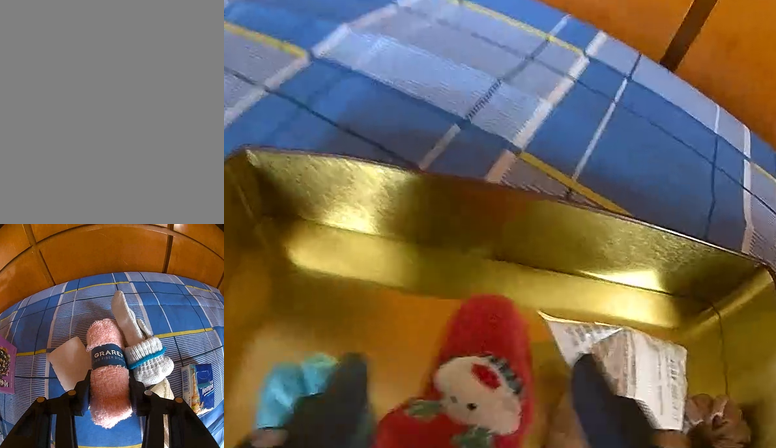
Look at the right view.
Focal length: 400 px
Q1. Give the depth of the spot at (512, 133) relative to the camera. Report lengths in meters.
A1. 0.252 m

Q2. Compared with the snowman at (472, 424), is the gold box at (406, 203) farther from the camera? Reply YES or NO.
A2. YES

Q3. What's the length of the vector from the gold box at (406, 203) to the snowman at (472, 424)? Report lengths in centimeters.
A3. 9.9 cm

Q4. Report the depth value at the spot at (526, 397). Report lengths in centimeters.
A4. 13.0 cm

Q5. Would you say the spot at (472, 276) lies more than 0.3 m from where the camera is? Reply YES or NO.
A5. NO

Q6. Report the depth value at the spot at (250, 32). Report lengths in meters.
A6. 0.271 m

